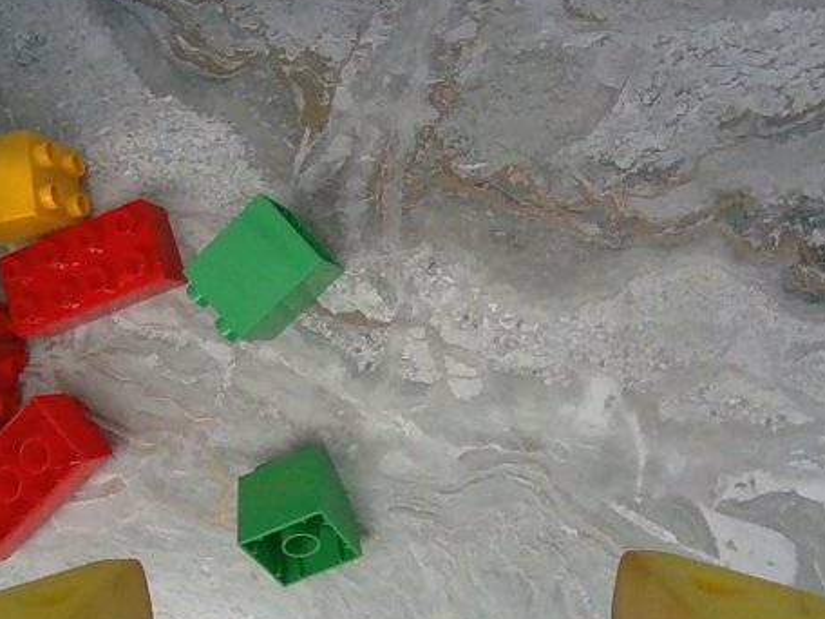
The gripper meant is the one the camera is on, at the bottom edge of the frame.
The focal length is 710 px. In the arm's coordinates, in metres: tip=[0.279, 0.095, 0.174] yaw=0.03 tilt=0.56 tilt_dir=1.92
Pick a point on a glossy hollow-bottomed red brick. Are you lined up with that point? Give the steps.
Glossy hollow-bottomed red brick: at (49, 449)
Going straight down, the gripper lands at: (468, 461)
Error right in the image ~ -0.149 m
Error up in the image ~ 0.006 m
Image right, in the arm's axes = (cos(yaw), sin(yaw)) = (cos(0.03), sin(0.03)) = (1.000, 0.030)
Image up, in the arm's axes = (-sin(yaw), cos(yaw)) = (-0.030, 1.000)
Move = error right * image right + error up * image up = -0.149 * (1.000, 0.030) + 0.006 * (-0.030, 1.000) = (-0.149, 0.002) m
New position = tip + move = (0.279, 0.095) + (-0.149, 0.002) = (0.130, 0.097) m
Length of the move = sqrt((-0.149)**2 + 0.002**2) = 0.149 m
Lined up (within 0.02 m)? 0.149 >= 0.02, so no
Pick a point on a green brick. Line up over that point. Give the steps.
Green brick: at (261, 268)
Going straight down, the gripper lands at: (468, 461)
Error right in the image ~ -0.063 m
Error up in the image ~ 0.067 m
Image right, in the arm's axes = (cos(yaw), sin(yaw)) = (cos(0.03), sin(0.03)) = (1.000, 0.030)
Image up, in the arm's axes = (-sin(yaw), cos(yaw)) = (-0.030, 1.000)
Move = error right * image right + error up * image up = -0.063 * (1.000, 0.030) + 0.067 * (-0.030, 1.000) = (-0.065, 0.065) m
New position = tip + move = (0.279, 0.095) + (-0.065, 0.065) = (0.214, 0.160) m
Length of the move = sqrt((-0.065)**2 + 0.065**2) = 0.092 m
Lined up already (within 0.02 m)? 0.092 >= 0.02, so no
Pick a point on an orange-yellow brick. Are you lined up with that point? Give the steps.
Orange-yellow brick: at (17, 185)
Going straight down, the gripper lands at: (468, 461)
Error right in the image ~ -0.154 m
Error up in the image ~ 0.102 m
Image right, in the arm's axes = (cos(yaw), sin(yaw)) = (cos(0.03), sin(0.03)) = (1.000, 0.030)
Image up, in the arm's axes = (-sin(yaw), cos(yaw)) = (-0.030, 1.000)
Move = error right * image right + error up * image up = -0.154 * (1.000, 0.030) + 0.102 * (-0.030, 1.000) = (-0.157, 0.097) m
New position = tip + move = (0.279, 0.095) + (-0.157, 0.097) = (0.122, 0.192) m
Length of the move = sqrt((-0.157)**2 + 0.097**2) = 0.185 m
Lined up (within 0.02 m)? 0.185 >= 0.02, so no
